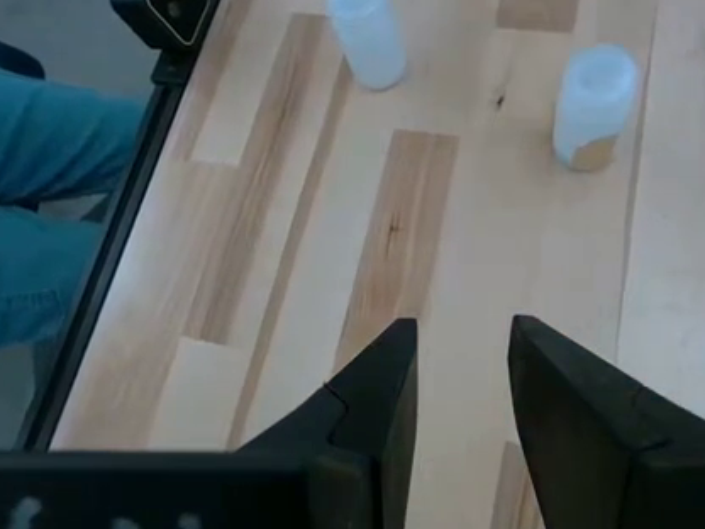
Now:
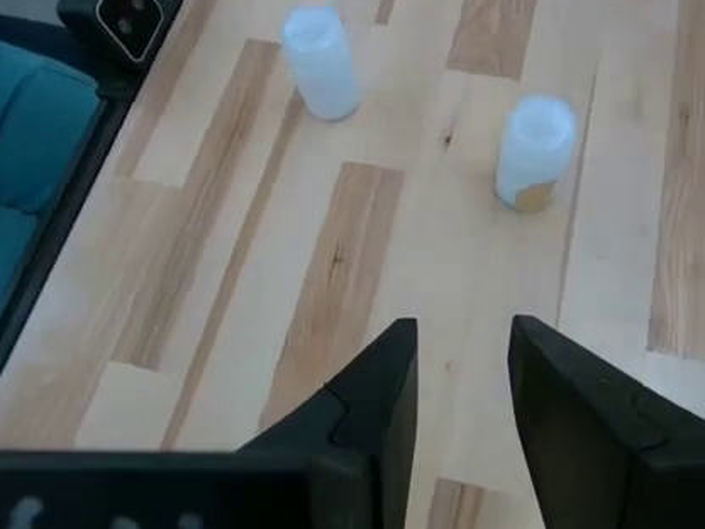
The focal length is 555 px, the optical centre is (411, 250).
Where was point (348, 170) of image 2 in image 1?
[400, 139]
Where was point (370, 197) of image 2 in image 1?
[423, 165]
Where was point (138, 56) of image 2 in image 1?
[188, 39]
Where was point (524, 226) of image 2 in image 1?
[584, 185]
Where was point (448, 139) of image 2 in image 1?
[500, 101]
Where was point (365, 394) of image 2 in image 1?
on the gripper
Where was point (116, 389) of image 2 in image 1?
[189, 363]
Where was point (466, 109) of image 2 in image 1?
[518, 67]
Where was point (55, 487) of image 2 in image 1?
on the gripper
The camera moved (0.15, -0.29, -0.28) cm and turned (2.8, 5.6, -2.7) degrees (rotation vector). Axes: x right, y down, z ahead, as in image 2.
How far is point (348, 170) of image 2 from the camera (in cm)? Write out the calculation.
In image 1: (400, 139)
Lens distortion: small
Corrected for the turn = (400, 139) rotated by (-2.8, -5.6, 2.7) degrees = (350, 165)
Parallax in y = 165 − 170 = -5 px, too small to triangulate
Depth ≈ 31.5 cm
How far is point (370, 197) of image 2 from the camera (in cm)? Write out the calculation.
In image 1: (423, 165)
Lens distortion: small
Corrected for the turn = (423, 165) rotated by (-2.8, -5.6, 2.7) degrees = (372, 192)
Parallax in y = 192 − 197 = -5 px, too small to triangulate
Depth ≈ 30.8 cm
